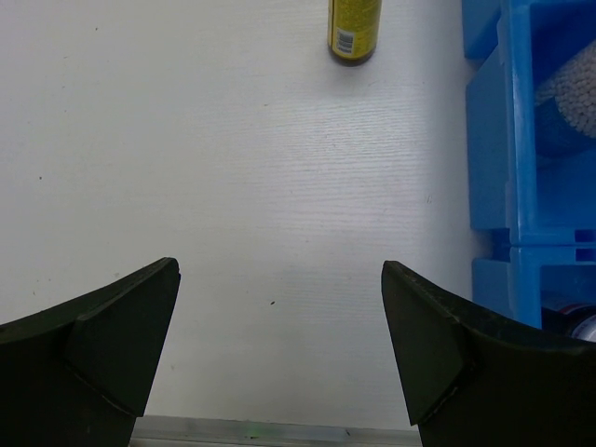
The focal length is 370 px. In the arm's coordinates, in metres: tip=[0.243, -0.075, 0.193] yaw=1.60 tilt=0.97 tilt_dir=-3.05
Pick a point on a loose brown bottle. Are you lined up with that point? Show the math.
Loose brown bottle: pixel (353, 28)
Spot straight below the gripper: (305, 261)
Offset right in the image ≈ 0.041 m
Offset up in the image ≈ 0.179 m
Image right, in the arm's axes = (cos(yaw), sin(yaw)) = (cos(1.60), sin(1.60)) = (-0.029, 1.000)
Image up, in the arm's axes = (-sin(yaw), cos(yaw)) = (-1.000, -0.029)
Move = offset right × image right + offset up × image up = 0.041 × (-0.029, 1.000) + 0.179 × (-1.000, -0.029) = (-0.180, 0.036) m
Goal = tip + move = (0.243, -0.075) + (-0.180, 0.036) = (0.063, -0.039) m
Distance to move = √((-0.180)² + 0.036²) = 0.184 m
Lined up (within 0.02 m)? 0.184 ≥ 0.02, so no
